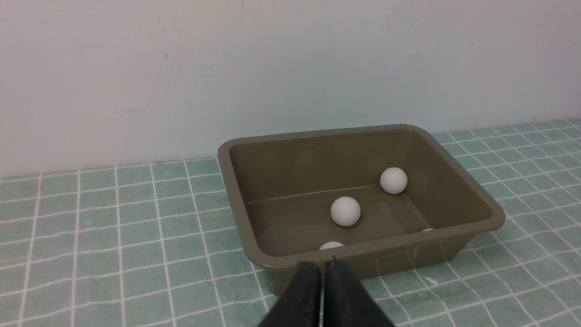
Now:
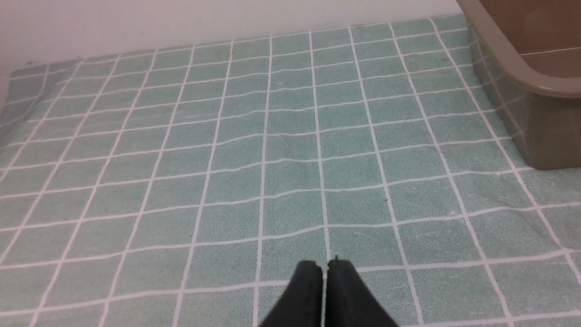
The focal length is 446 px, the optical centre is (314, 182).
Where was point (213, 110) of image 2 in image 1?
[22, 253]
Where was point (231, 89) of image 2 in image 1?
[40, 229]
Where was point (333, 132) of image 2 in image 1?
[134, 272]
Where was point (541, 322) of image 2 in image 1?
out of view
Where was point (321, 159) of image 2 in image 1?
[123, 299]
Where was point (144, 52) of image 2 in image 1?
out of view
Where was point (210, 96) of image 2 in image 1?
[19, 237]
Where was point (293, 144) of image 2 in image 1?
[99, 286]
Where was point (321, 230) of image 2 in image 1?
out of view
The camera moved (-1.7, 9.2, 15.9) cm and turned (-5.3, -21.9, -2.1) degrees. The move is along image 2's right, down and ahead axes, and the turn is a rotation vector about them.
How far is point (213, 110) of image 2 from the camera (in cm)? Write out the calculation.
Match in image 1: (22, 253)
Lens distortion: small
Corrected for the turn = (22, 253) rotated by (5.3, 21.9, 2.1) degrees = (225, 197)
Parallax in y = 197 − 110 = 87 px
Pixels from centre = 197 − 182 = 15 px
Depth = (focal length × move down − pixels from centre × move ahead) / parallax = (446 × 9.2 − 15 × 15.9) / 87 = (4103.2 − 238.5) / 87 = 3864.7 / 87 = 44.4 cm
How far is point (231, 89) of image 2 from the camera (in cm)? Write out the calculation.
Match in image 1: (40, 229)
Lens distortion: small
Corrected for the turn = (40, 229) rotated by (5.3, 21.9, 2.1) degrees = (238, 178)
Parallax in y = 178 − 89 = 89 px
Pixels from centre = 178 − 182 = -4 px
Depth = (focal length × move down − pixels from centre × move ahead) / parallax = (446 × 9.2 − (-4) × 15.9) / 89 = (4103.2 − (-63.6)) / 89 = 4166.8 / 89 = 46.8 cm
